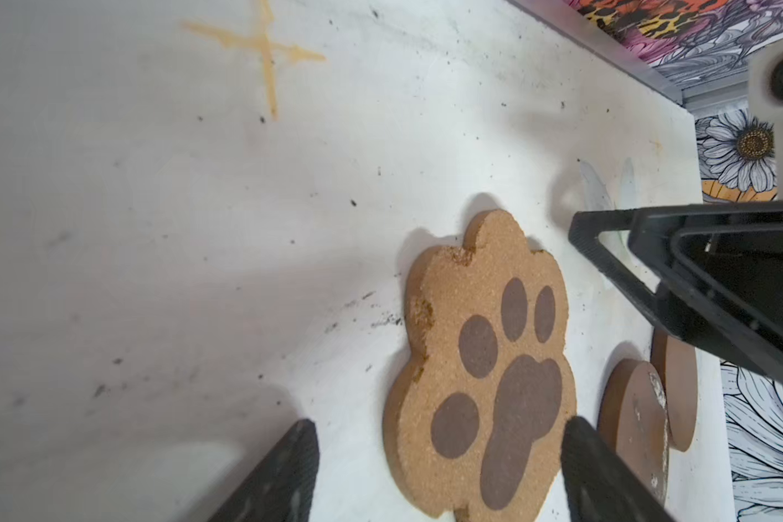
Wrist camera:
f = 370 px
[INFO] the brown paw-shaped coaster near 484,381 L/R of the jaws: right
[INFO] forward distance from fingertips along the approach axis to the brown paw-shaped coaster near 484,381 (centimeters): 4
